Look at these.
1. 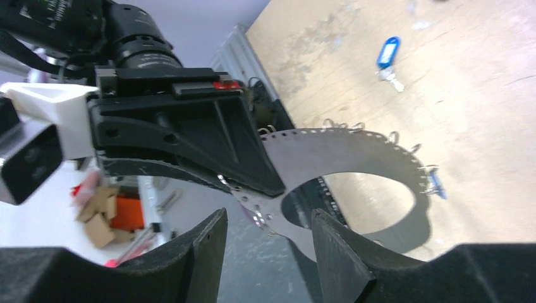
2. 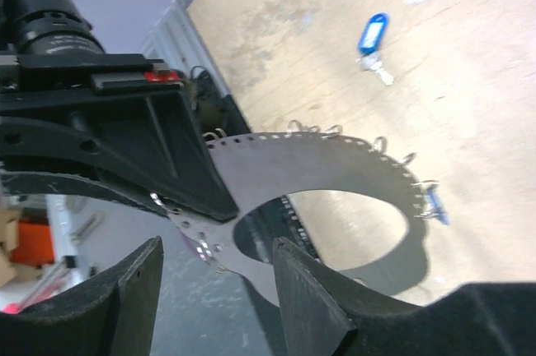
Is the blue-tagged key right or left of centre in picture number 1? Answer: Right
